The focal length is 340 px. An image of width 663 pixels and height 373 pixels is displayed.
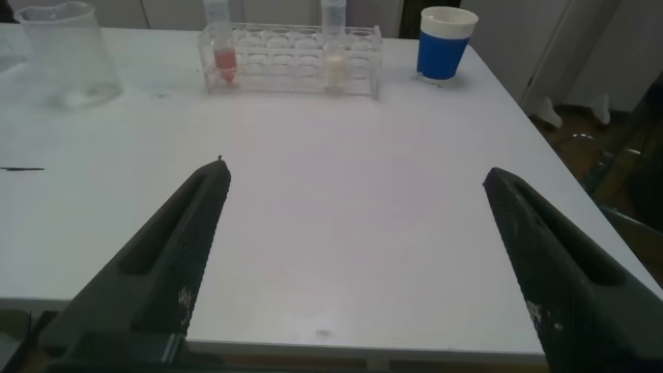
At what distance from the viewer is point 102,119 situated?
412 mm

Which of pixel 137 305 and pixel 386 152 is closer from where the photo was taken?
pixel 137 305

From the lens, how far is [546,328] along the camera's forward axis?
0.084 metres

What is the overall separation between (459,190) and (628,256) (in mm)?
146

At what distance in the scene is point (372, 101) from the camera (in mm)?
463

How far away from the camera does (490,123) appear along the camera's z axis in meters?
0.429

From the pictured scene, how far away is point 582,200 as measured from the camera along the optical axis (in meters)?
0.332

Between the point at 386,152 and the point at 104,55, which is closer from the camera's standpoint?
the point at 386,152

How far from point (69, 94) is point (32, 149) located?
0.311 feet

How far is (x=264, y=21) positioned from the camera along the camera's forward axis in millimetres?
1216

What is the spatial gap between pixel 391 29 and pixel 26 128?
1089 mm

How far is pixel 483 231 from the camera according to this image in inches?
11.77

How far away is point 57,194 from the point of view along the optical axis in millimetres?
316

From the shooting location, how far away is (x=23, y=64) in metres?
0.513

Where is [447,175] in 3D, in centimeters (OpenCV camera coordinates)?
(12.4, -1.5, 35.3)

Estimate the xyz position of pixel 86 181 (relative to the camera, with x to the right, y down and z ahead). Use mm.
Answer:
(-241, -8, 331)

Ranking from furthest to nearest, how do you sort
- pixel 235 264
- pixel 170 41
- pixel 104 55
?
pixel 170 41
pixel 104 55
pixel 235 264

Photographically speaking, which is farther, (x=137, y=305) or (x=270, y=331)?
(x=270, y=331)

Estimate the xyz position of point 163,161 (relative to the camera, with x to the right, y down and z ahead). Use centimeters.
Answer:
(-17.7, -3.1, 35.7)

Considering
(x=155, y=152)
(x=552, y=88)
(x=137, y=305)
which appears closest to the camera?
(x=137, y=305)

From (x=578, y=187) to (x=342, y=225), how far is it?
25.4 centimetres

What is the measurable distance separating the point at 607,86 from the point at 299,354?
2.149m
